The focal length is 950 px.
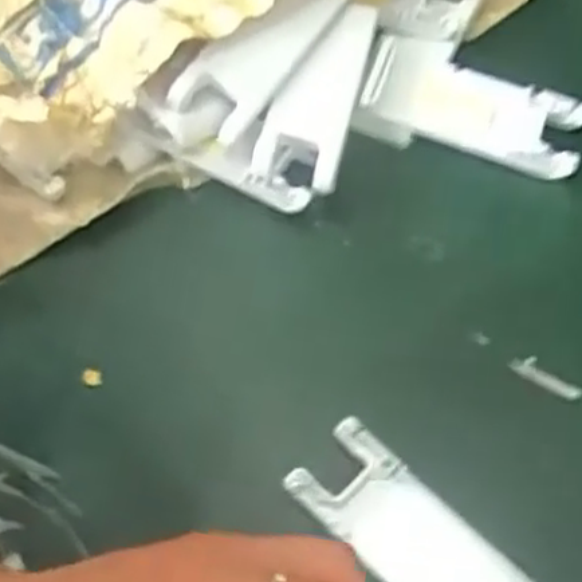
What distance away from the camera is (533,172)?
45.0cm

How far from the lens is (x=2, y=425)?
41.8 centimetres

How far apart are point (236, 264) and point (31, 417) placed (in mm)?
113

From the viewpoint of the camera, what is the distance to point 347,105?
46.1 cm

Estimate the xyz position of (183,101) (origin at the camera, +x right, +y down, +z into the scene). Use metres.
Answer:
(-0.050, -0.090, 0.457)

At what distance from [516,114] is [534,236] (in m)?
0.06

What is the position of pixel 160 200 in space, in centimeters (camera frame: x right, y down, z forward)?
(-6.2, -4.4, 46.6)

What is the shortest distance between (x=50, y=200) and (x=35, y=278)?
37 mm

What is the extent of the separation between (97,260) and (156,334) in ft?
0.17

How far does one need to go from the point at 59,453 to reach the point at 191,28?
0.661ft

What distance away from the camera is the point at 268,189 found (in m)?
0.45

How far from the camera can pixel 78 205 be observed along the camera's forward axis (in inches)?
17.98

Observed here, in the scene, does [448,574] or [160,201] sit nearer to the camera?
[448,574]

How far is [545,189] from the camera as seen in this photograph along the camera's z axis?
0.45 metres

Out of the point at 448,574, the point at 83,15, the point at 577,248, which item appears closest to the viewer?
the point at 448,574

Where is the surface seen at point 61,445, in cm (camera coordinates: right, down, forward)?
(-9.6, 6.6, 41.0)

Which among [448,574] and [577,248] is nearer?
[448,574]

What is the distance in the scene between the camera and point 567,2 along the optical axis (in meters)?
0.48

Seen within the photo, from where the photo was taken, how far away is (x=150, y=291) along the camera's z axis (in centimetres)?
45.1

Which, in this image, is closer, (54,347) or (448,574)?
(448,574)

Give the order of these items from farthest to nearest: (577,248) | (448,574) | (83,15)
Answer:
(83,15) → (577,248) → (448,574)

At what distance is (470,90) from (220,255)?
0.14 metres

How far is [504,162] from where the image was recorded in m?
0.45
